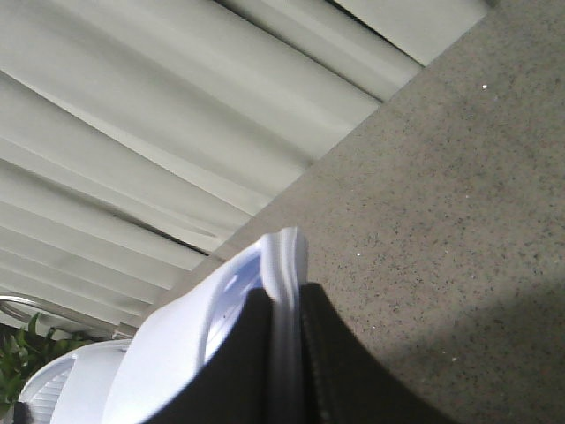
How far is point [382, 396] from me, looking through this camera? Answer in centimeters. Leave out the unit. 6.6
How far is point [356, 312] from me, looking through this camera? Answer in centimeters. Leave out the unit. 44.2
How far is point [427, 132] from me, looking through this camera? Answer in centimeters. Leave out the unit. 47.5
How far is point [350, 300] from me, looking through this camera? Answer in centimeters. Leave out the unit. 45.8
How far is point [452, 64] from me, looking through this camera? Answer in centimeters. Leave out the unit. 49.3
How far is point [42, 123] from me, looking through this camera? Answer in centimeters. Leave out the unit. 72.9
